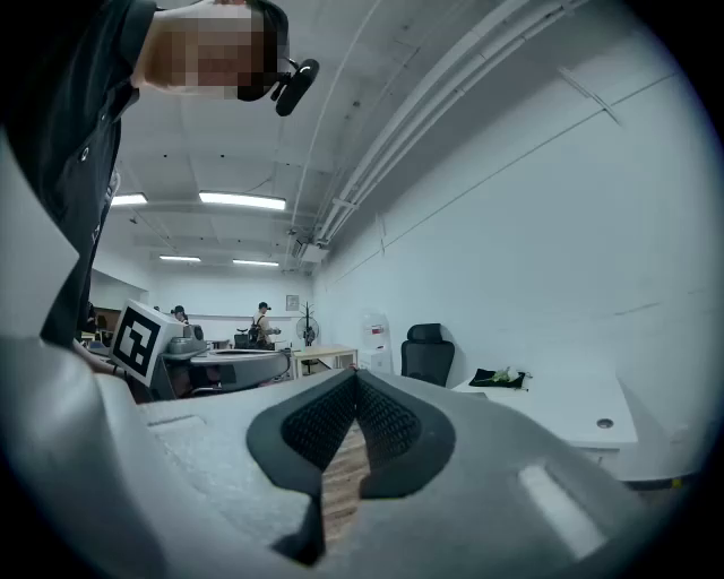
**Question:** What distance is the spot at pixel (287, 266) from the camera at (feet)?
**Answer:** 17.5 feet

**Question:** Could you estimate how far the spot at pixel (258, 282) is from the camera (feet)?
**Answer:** 17.0 feet

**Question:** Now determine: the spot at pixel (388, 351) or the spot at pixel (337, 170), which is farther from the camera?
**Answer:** the spot at pixel (337, 170)

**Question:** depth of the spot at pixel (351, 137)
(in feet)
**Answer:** 6.1 feet

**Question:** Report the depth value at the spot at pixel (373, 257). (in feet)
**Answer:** 7.9 feet

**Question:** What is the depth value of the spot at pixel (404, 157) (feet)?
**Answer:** 6.0 feet

